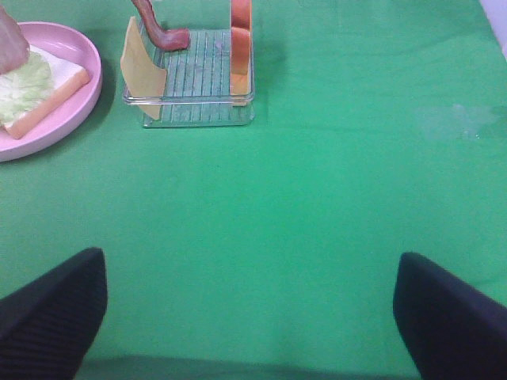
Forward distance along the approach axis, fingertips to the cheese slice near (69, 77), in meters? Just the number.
0.350
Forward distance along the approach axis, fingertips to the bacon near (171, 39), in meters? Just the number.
0.422
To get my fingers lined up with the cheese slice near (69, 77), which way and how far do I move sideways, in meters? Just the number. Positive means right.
-0.194
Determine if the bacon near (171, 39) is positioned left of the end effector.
yes
